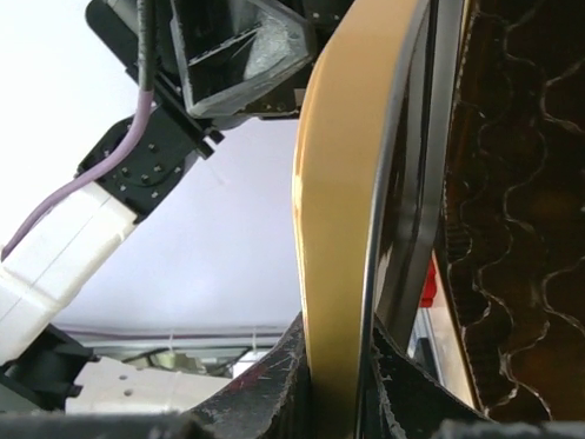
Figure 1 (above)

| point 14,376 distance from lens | 44 centimeters |
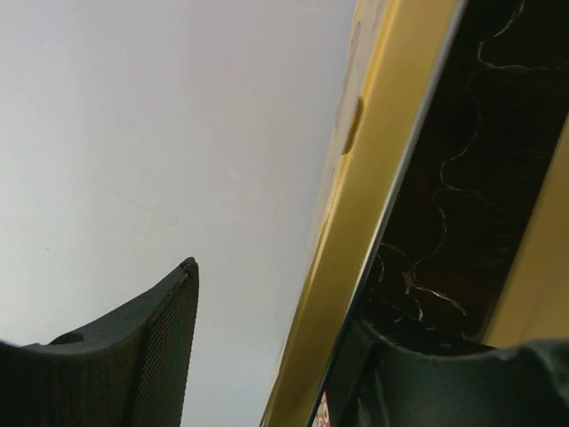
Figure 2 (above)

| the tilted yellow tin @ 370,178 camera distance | 8 centimeters |
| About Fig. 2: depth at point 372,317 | 9 centimeters |
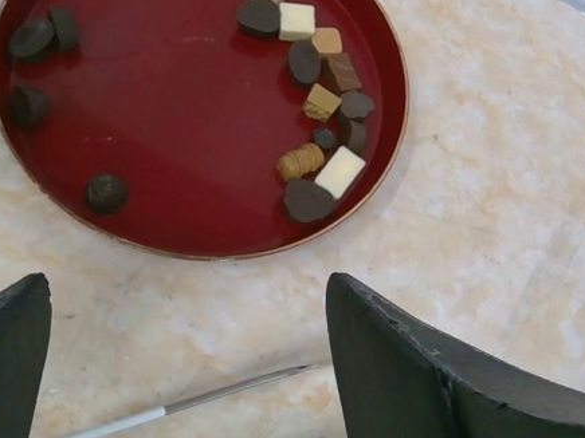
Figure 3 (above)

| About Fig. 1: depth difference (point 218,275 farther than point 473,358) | 56 centimeters |
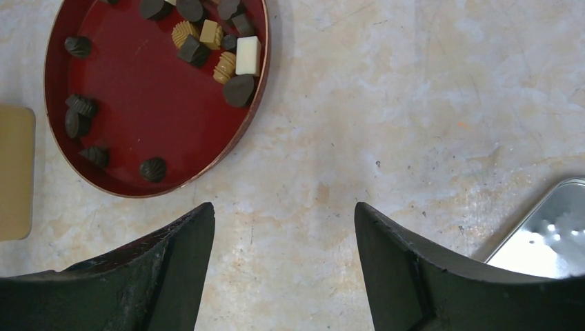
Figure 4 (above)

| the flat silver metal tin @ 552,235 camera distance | 22 centimeters |
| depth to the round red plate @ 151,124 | 34 centimeters |
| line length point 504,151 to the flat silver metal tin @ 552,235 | 7 centimeters |
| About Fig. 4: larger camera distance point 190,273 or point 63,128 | Point 63,128 |
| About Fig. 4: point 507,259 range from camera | 23 centimeters |
